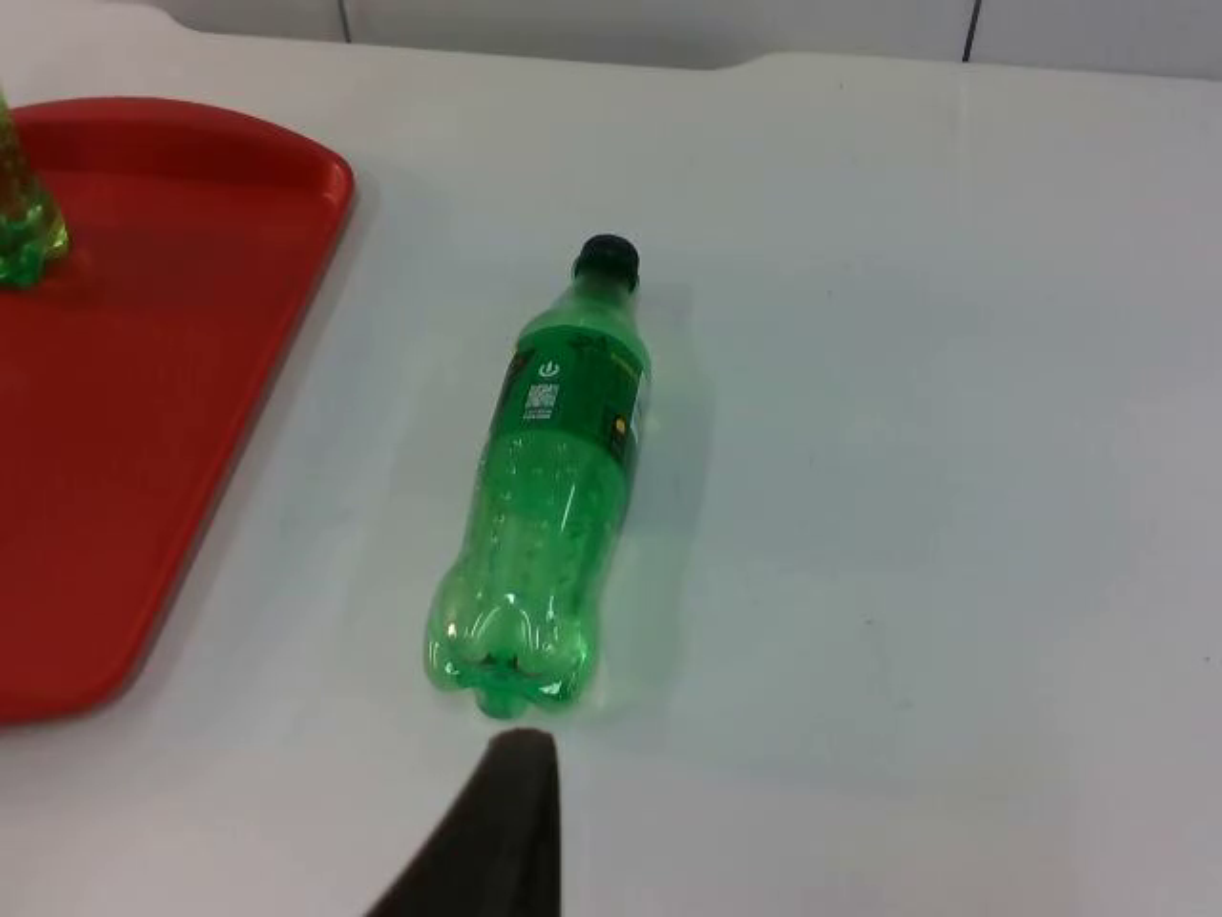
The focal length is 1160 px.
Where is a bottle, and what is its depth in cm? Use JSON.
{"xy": [510, 635], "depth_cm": 40.9}
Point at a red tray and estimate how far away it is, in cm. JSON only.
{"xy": [142, 354], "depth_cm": 56.6}
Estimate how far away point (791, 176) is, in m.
0.655
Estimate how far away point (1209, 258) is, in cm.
60.1
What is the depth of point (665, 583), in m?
0.475
